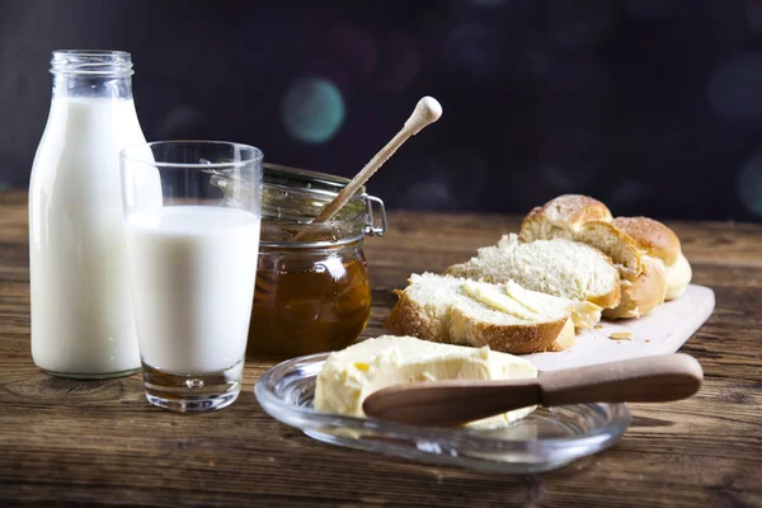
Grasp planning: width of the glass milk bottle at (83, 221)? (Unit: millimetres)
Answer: About 66 millimeters
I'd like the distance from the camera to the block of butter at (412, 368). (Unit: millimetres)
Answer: About 685 millimeters
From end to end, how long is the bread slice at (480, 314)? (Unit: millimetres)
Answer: About 103 millimeters
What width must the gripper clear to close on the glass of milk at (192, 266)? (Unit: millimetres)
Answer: About 61 millimeters
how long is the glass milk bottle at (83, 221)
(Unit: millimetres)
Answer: About 165 millimeters
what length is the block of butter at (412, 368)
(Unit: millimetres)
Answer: About 101 millimeters
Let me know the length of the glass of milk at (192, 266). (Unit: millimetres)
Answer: About 129 millimeters
